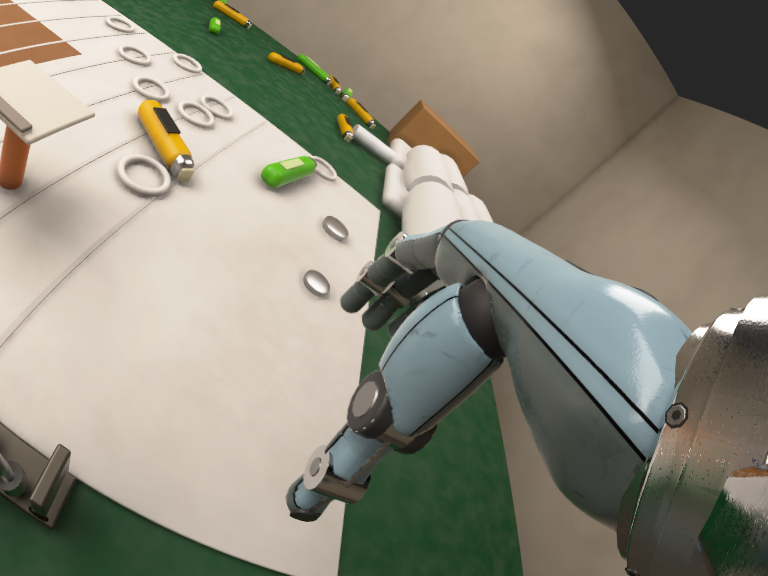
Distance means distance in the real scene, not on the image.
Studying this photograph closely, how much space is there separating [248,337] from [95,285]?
228mm

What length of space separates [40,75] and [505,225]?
300.1cm

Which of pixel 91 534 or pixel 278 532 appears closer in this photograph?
pixel 91 534

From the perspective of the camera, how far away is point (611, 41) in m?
2.045

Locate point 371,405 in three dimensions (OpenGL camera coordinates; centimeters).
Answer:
(-0.4, -3.7, -11.8)

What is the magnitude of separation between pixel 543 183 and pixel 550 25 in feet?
3.917

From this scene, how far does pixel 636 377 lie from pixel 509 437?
2.120 meters

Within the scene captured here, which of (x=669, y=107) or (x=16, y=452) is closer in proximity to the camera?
(x=16, y=452)

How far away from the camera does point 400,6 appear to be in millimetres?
2070

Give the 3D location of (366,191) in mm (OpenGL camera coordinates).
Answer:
(-58, 320, -1264)

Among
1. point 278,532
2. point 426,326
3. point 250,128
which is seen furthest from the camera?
point 250,128

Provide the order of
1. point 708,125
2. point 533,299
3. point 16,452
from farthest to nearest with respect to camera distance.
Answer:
point 708,125 → point 16,452 → point 533,299

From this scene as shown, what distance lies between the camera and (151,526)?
0.922 feet

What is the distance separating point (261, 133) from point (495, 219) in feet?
7.535

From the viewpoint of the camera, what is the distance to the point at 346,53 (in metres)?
2.270

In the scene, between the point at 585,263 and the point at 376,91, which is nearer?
the point at 585,263

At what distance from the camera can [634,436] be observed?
1.92 inches

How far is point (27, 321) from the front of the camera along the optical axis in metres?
0.294

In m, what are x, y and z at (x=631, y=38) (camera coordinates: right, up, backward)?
(1.785, 1.799, -2.002)

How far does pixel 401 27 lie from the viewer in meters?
2.155

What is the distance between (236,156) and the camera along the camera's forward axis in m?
0.811

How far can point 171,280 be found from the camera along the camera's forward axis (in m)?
0.487

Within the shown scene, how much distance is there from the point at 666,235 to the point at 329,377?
208.5 cm
